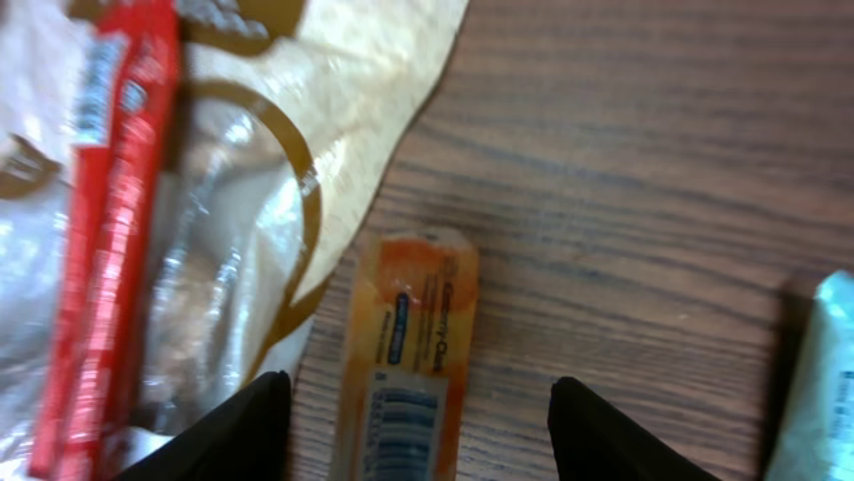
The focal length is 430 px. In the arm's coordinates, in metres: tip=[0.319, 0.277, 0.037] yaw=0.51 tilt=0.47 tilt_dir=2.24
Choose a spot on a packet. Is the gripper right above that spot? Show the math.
Packet: pixel (407, 341)
Spot straight below the gripper: (422, 397)
Offset right in the image ~ -0.002 m
Offset up in the image ~ 0.015 m
Image right, in the arm's axes = (cos(yaw), sin(yaw)) = (cos(0.51), sin(0.51)) = (0.873, 0.488)
Image up, in the arm's axes = (-sin(yaw), cos(yaw)) = (-0.488, 0.873)
Move = offset right * image right + offset up * image up = -0.002 * (0.873, 0.488) + 0.015 * (-0.488, 0.873) = (-0.009, 0.012) m
Target = tip + move = (0.319, 0.277) + (-0.009, 0.012) = (0.310, 0.289) m
Length of the move = sqrt((-0.009)**2 + 0.012**2) = 0.015 m
Lined up (within 0.02 m)? 0.015 < 0.02, so yes
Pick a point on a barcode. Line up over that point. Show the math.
Barcode: pixel (104, 55)
Spot straight below the gripper: (422, 397)
Offset right in the image ~ -0.087 m
Offset up in the image ~ 0.084 m
Image right, in the arm's axes = (cos(yaw), sin(yaw)) = (cos(0.51), sin(0.51)) = (0.873, 0.488)
Image up, in the arm's axes = (-sin(yaw), cos(yaw)) = (-0.488, 0.873)
Move = offset right * image right + offset up * image up = -0.087 * (0.873, 0.488) + 0.084 * (-0.488, 0.873) = (-0.117, 0.031) m
Target = tip + move = (0.319, 0.277) + (-0.117, 0.031) = (0.202, 0.308) m
Length of the move = sqrt((-0.117)**2 + 0.031**2) = 0.121 m
Already lined up (within 0.02 m)? 0.121 >= 0.02, so no
